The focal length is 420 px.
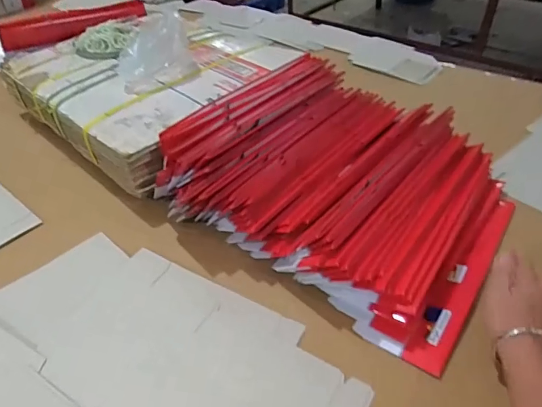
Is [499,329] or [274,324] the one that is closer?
[499,329]

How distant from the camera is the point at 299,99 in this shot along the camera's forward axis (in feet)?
2.27

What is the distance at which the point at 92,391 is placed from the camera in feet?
1.50

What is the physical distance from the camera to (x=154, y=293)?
21.56 inches

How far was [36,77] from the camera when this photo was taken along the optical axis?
81.8 cm

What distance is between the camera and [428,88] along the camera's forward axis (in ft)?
3.18

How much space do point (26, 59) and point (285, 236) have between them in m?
0.69

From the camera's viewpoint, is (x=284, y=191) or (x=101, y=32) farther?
(x=101, y=32)

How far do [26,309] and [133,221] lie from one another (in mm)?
193

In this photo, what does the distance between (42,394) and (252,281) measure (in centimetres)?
27.4

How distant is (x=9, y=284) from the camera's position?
0.58 metres

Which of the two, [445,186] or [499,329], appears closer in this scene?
[499,329]

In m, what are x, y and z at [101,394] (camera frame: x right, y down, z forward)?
(-0.183, 0.205, 0.455)

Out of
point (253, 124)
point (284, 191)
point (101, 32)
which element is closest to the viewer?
point (284, 191)

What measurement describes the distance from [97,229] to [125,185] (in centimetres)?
8.1

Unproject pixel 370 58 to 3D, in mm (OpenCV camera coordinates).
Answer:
(250, -365, 1072)

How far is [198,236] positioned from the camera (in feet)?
2.12

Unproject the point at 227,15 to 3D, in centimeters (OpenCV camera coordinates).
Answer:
(-14.2, -61.5, 139.1)

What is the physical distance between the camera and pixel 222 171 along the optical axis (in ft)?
1.92

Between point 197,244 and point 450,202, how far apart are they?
36.5 cm

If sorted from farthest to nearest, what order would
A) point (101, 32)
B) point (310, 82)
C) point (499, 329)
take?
point (101, 32) > point (310, 82) > point (499, 329)

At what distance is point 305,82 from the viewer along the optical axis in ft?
2.34

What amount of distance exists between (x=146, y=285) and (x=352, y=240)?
0.27 m
